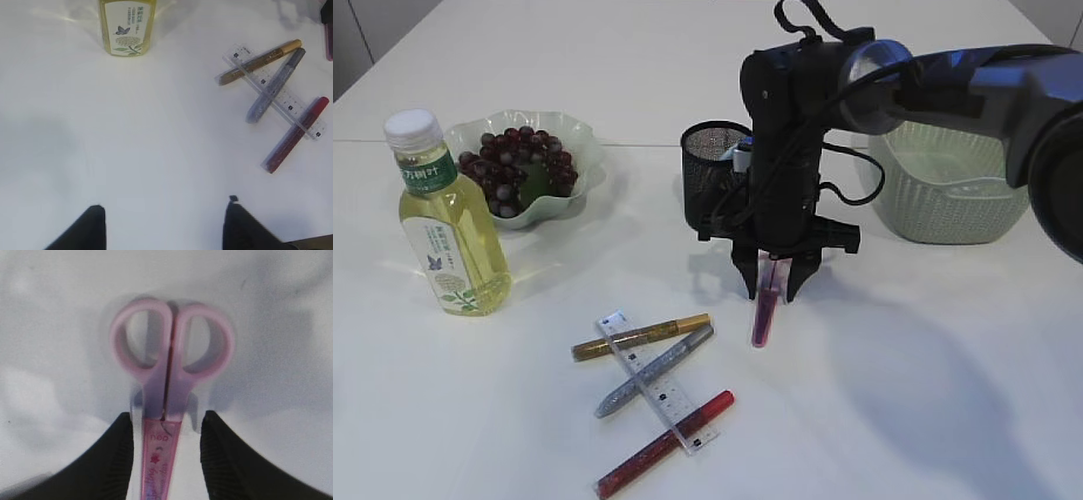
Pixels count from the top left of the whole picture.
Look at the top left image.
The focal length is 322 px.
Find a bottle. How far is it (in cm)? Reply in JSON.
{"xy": [127, 25], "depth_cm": 34.4}
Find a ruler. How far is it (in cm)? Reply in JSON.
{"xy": [285, 100], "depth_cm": 44.6}
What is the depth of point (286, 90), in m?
0.45
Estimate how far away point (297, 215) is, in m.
0.42
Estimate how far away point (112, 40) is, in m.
0.38
